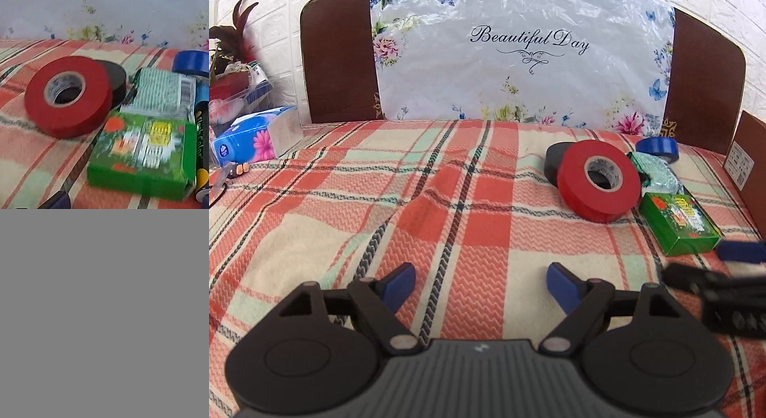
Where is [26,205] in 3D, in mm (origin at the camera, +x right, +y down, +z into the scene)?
(-48, 58, 146)

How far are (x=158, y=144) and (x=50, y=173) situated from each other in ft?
0.234

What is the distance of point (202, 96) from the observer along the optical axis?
200mm

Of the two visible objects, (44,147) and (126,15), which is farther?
(126,15)

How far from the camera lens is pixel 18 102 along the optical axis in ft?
0.803

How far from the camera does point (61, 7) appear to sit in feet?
1.280

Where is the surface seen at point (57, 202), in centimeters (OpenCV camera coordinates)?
(-2.1, 4.3, 11.3)

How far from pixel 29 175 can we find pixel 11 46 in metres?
0.281

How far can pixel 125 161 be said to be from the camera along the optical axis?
150mm

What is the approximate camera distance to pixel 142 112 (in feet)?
0.619

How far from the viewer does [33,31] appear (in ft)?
1.419

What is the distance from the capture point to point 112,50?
329 mm

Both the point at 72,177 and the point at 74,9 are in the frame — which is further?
the point at 74,9

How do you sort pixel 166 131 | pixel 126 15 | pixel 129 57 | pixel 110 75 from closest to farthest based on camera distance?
1. pixel 166 131
2. pixel 110 75
3. pixel 129 57
4. pixel 126 15

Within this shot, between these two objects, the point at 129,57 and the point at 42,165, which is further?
the point at 129,57

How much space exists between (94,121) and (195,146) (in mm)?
74

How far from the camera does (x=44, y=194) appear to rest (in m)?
0.152

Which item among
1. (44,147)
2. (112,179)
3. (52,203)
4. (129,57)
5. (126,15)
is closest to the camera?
(52,203)

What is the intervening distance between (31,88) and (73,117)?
0.049 metres

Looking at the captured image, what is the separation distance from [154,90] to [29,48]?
0.770ft

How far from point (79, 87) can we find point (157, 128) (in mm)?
73

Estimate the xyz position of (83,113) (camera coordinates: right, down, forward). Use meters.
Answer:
(-0.015, 0.006, 0.191)

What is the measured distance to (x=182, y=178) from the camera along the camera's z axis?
13.7cm
